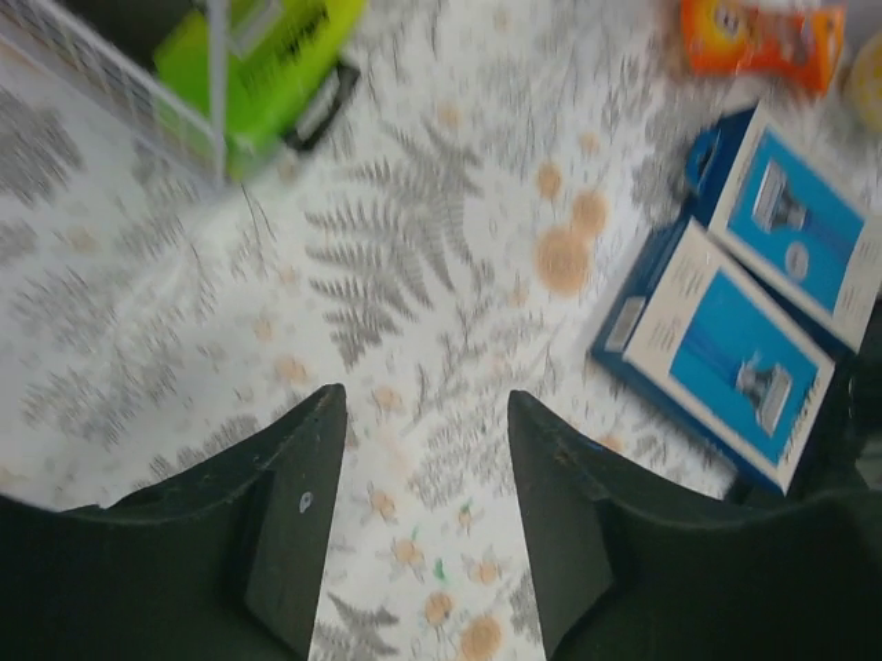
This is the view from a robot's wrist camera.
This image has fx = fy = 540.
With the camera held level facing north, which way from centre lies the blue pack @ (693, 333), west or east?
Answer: east
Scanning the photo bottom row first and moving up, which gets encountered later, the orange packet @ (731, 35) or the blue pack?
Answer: the orange packet
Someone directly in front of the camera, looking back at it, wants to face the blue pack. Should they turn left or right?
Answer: left
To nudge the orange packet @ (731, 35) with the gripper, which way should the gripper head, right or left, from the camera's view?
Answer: right
